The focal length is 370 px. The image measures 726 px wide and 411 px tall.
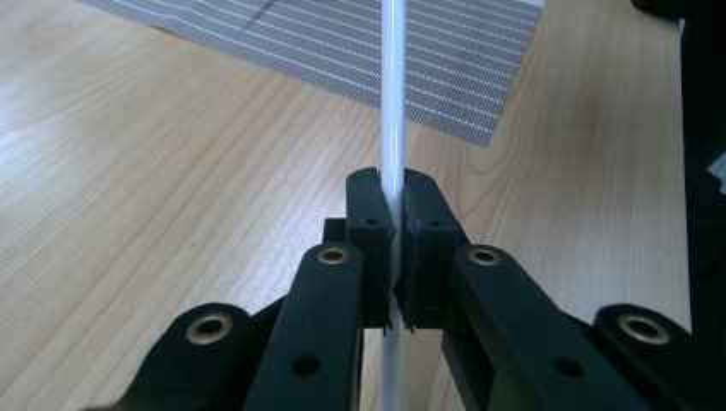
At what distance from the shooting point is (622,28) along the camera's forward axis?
0.843 ft

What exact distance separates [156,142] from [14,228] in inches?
2.81

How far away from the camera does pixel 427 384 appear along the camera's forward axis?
138 mm

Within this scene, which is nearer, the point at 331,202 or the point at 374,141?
the point at 331,202

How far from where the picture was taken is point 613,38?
0.822 ft

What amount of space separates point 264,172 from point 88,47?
0.16 meters

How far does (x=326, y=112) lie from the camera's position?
0.21 metres

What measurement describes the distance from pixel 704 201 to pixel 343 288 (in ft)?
0.74

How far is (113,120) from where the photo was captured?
0.20m

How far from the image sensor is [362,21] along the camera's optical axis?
0.837 feet

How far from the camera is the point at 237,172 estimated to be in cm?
18.6

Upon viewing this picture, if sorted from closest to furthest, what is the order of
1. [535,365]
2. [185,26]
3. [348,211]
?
[535,365], [348,211], [185,26]

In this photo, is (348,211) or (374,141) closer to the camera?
(348,211)

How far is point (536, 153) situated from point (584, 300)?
3.12 inches

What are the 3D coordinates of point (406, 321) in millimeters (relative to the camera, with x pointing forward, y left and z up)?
(88, -10, -27)

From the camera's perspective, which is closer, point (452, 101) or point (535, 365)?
point (535, 365)

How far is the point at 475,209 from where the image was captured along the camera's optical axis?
0.18 metres

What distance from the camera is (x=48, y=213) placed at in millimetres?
172

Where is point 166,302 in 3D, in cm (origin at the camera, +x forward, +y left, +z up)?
(15.2, 8.1, -4.0)

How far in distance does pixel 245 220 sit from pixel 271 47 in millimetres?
127

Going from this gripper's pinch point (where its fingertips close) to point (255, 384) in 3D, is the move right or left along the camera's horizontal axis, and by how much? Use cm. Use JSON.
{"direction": "left", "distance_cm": 1.9}

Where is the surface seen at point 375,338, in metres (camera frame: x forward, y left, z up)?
(0.144, -0.005, -0.051)

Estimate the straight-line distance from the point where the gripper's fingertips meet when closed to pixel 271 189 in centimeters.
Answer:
8.9

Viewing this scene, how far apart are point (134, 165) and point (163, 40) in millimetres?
103

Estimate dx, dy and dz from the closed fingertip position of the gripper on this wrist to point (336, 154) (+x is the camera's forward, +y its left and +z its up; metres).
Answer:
(0.086, 0.019, 0.022)

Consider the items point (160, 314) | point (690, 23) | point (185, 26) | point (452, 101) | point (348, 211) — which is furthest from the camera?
point (690, 23)

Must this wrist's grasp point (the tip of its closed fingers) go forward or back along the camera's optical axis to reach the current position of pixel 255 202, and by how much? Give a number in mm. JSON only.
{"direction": "forward", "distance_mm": 70}
